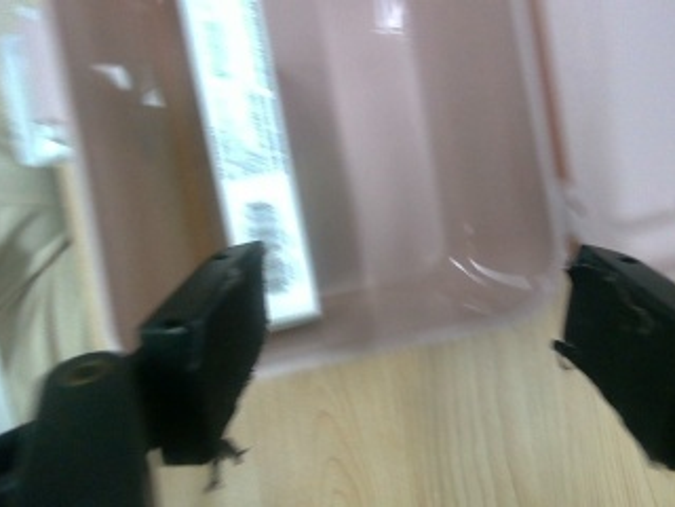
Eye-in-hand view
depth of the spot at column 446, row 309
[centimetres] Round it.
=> ~29 cm.
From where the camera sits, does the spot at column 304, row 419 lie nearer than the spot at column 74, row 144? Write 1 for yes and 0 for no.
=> 0
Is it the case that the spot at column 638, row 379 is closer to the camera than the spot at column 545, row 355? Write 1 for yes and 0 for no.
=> 1
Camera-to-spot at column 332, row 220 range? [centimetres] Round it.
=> ~28 cm.
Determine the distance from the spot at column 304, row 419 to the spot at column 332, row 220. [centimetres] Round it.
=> ~12 cm.
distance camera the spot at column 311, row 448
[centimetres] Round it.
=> ~29 cm.
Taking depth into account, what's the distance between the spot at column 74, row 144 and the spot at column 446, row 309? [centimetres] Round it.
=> ~22 cm.
